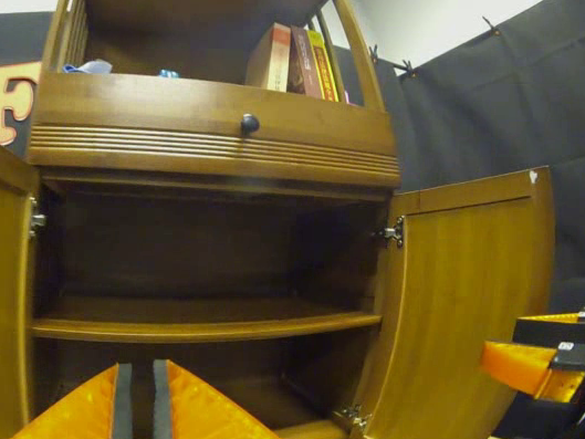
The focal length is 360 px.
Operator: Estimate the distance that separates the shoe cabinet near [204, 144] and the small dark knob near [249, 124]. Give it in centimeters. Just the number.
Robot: 6.8
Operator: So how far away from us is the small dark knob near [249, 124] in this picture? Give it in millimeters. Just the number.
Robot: 451
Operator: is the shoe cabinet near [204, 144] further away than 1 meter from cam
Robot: No
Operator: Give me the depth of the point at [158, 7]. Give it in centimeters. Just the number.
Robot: 67.9
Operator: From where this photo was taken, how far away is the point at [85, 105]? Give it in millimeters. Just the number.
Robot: 369
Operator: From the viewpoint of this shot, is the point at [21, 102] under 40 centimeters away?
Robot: No
